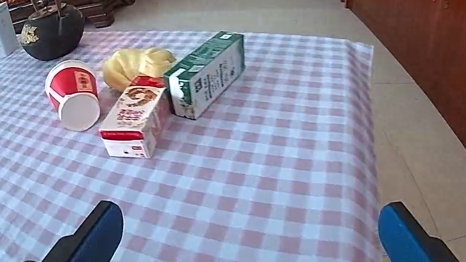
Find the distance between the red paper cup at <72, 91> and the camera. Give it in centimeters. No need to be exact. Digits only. 32
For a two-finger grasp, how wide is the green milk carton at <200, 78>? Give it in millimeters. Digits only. 64
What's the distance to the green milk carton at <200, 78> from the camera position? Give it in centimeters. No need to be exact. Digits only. 33
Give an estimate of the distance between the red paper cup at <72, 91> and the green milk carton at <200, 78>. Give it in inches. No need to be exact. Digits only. 6
